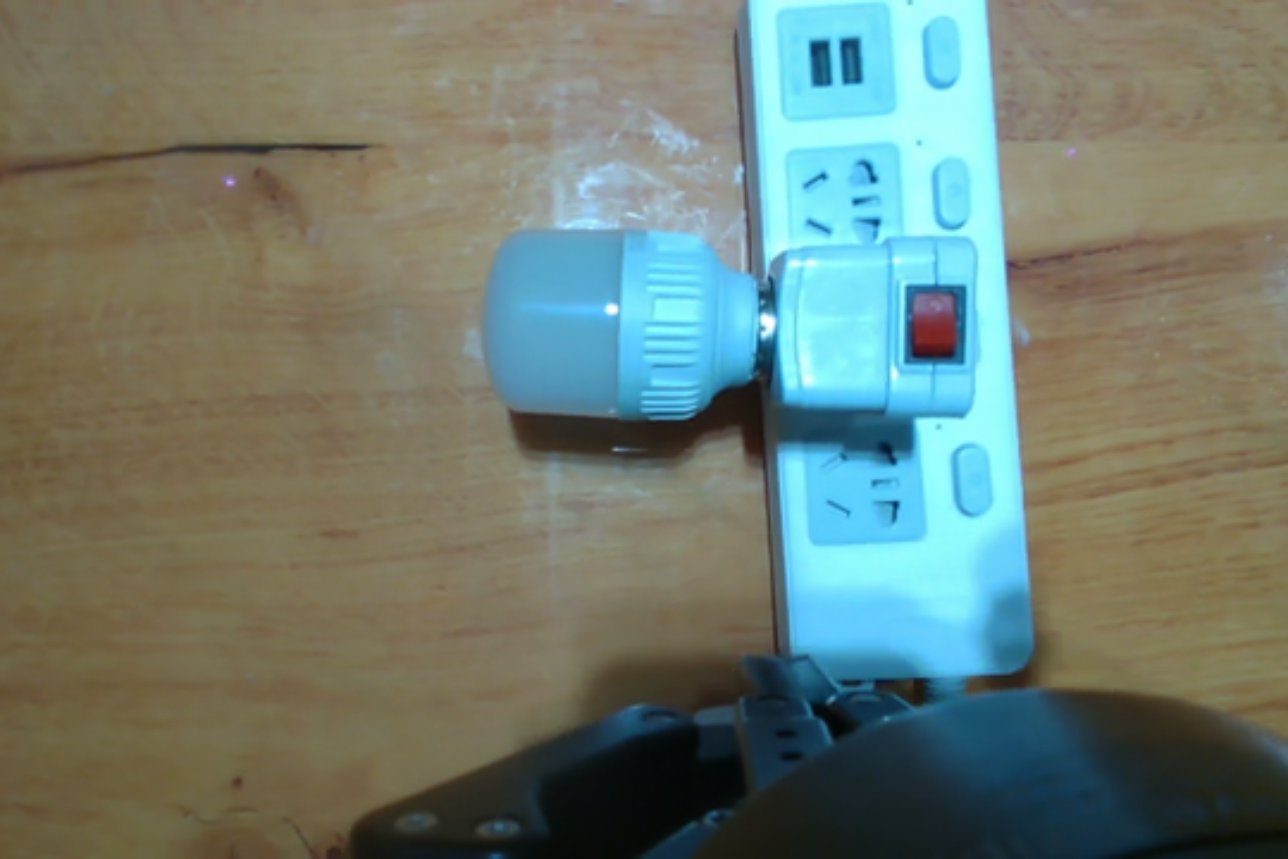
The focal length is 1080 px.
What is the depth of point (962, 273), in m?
0.250
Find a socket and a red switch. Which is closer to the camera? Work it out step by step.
Socket: at (843, 177), depth ≈ 31.7 cm
Red switch: at (931, 313), depth ≈ 25.0 cm
Compare the depths: 25.0 < 31.7
Closer: red switch
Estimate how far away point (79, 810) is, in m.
0.351
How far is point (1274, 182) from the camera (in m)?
0.344
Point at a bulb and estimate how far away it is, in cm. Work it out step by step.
Location: (618, 311)
Endpoints: (485, 325), (759, 325)
Size in pixels = 759 − 485 = 274 px
Physical size ≈ 6.9 cm
Depth = focal length × physical size / size in pixels = 1080 × 6.9 / 274 = 27.2 cm
